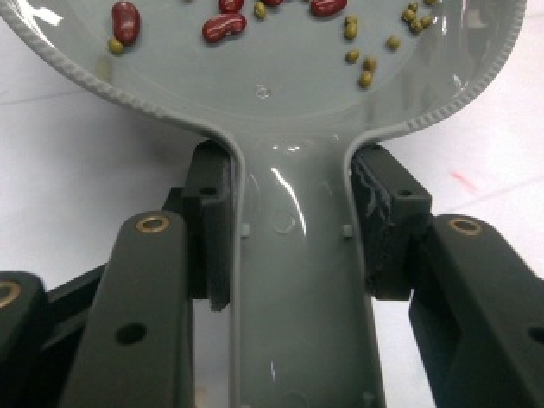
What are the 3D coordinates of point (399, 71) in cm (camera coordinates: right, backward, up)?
(4.0, -11.7, 4.1)

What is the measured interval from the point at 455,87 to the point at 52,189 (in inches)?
5.00

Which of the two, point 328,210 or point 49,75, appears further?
point 49,75

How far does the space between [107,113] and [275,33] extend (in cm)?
7.0

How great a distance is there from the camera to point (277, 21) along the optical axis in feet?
0.391

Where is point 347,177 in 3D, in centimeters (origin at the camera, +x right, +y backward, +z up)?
(1.7, -8.5, 0.6)

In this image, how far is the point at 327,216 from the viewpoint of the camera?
0.084 meters

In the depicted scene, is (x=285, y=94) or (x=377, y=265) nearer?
(x=377, y=265)

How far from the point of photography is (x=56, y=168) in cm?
12.6

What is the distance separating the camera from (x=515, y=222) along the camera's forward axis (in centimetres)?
15.8

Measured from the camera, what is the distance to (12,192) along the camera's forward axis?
0.120 m

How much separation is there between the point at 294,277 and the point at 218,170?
0.090 feet

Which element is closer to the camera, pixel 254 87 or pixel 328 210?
pixel 328 210

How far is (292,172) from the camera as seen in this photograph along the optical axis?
88 millimetres

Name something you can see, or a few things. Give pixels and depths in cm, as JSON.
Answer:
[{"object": "red beans", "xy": [221, 26], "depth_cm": 11.2}]

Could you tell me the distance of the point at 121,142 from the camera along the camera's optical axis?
0.136 metres

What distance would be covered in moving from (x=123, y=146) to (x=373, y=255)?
101 millimetres

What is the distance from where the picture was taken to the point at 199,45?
0.110m
